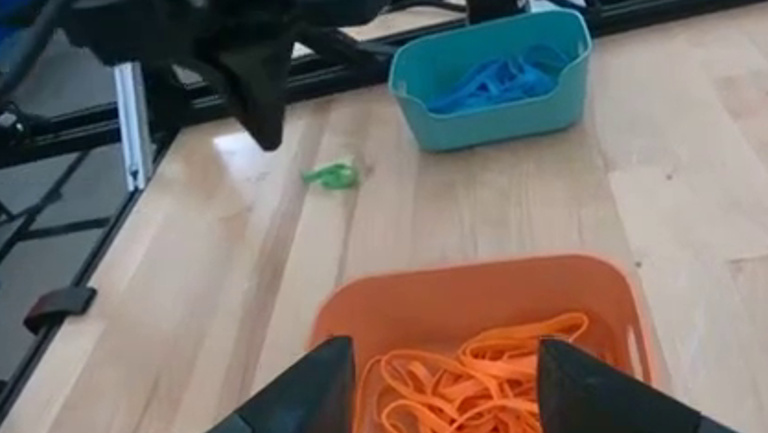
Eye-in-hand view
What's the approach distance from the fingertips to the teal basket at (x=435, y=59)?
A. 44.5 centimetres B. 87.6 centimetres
A.
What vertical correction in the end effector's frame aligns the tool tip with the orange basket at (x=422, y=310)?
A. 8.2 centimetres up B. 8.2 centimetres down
B.
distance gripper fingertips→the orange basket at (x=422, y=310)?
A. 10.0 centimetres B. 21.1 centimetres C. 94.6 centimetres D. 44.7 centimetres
B.
